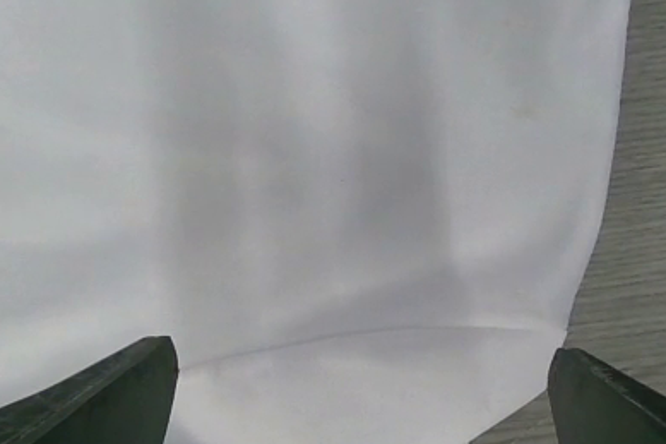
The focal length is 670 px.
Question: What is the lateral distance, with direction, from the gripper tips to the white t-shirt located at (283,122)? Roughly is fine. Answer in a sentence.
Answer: The arm's lateral step to align the jaws with the white t-shirt located at (283,122) is 1 in left.

